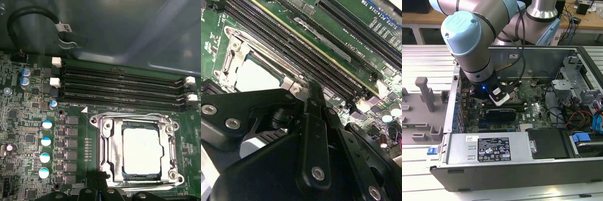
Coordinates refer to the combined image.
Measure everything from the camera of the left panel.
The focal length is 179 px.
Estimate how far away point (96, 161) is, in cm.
17.0
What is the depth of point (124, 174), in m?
0.169
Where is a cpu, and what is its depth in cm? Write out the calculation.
Pixel: (141, 150)
Opposite edges: (142, 128), (142, 174)
Size in the image = 174 - 128 = 46 px
Real size ≈ 4.4 cm
Depth = focal length · real size / size in the image = 179 · 4.4 / 46 = 17.1 cm
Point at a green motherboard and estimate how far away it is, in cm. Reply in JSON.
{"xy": [22, 121], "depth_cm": 16.2}
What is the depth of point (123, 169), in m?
0.167
